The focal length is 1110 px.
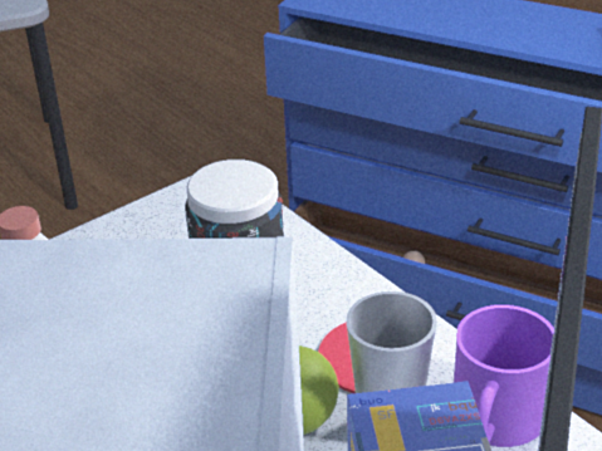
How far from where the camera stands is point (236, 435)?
1.705 ft

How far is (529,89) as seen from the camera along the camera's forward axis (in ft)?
5.043

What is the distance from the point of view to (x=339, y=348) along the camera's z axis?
95.4cm

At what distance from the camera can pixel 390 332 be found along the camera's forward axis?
0.860m

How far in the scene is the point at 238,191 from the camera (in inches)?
35.42

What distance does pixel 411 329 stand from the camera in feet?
2.794

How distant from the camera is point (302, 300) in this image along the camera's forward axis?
1.012 metres

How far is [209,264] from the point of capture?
625 mm

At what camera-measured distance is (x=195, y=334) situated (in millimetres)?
577
